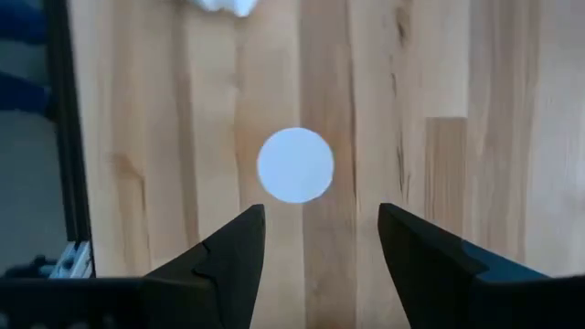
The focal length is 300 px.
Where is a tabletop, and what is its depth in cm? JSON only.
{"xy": [439, 83], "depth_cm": 23.2}
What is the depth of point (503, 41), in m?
0.227
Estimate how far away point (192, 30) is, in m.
0.231
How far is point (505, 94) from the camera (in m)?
0.231
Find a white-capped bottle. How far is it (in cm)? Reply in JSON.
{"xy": [294, 164], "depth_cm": 17.3}
